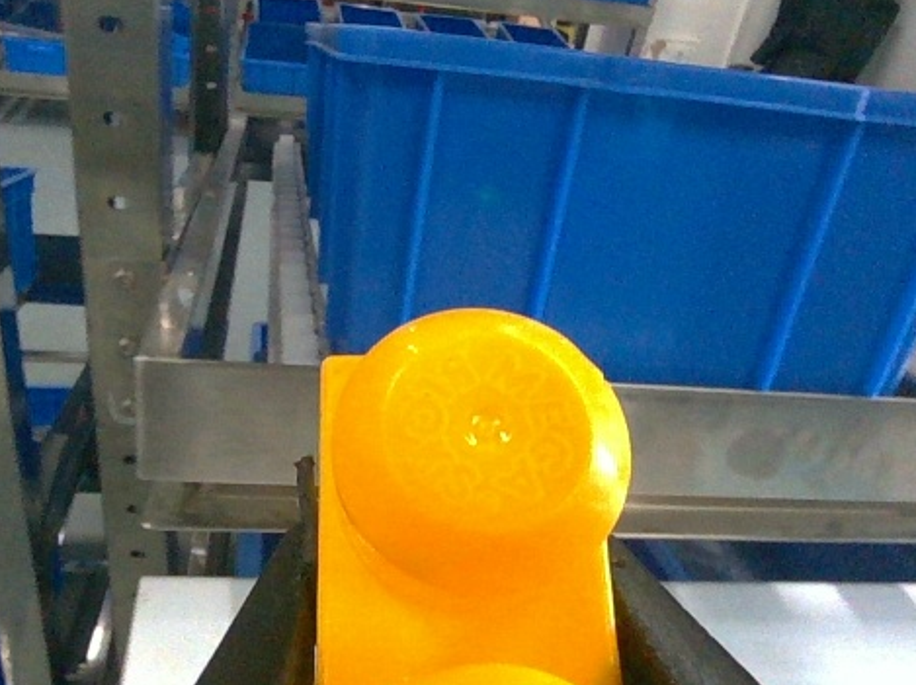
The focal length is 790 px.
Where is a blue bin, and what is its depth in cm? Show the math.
Pixel: (696, 219)
Edges: (616, 379), (649, 61)
Apparent span = sqrt((649 - 616)^2 + (379 - 61)^2) = 320 px
Actual span: about 16.0 cm
Distance = focal length * actual span / apparent span = 790 * 16.0 / 320 = 39.5 cm
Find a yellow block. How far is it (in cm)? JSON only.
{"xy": [475, 438], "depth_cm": 7.0}
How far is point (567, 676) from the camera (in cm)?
7.3
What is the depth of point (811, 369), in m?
0.43
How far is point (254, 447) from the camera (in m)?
0.41
